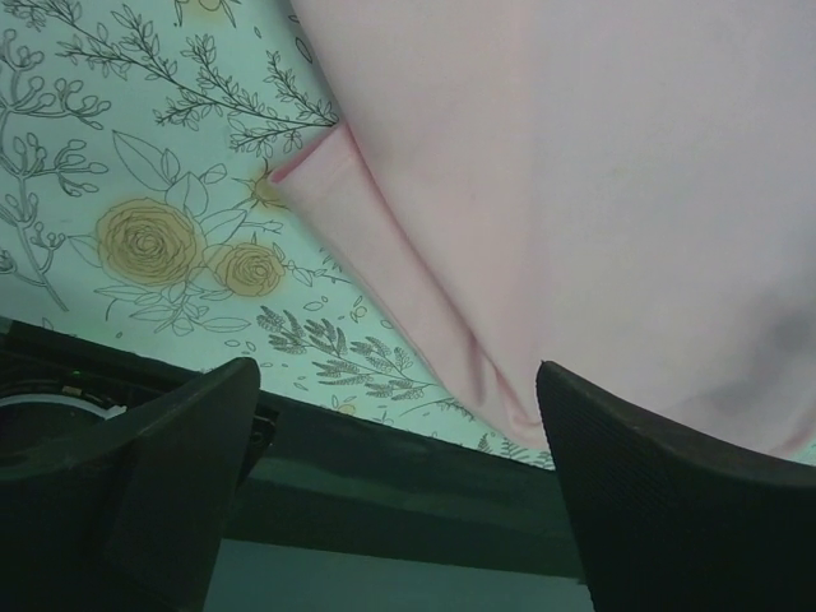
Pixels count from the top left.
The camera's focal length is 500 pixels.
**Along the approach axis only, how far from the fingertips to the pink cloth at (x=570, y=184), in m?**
0.12 m

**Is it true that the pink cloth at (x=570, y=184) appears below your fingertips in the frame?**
no

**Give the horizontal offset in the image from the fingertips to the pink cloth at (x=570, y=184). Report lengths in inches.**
3 in to the right

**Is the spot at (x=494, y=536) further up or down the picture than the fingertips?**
down

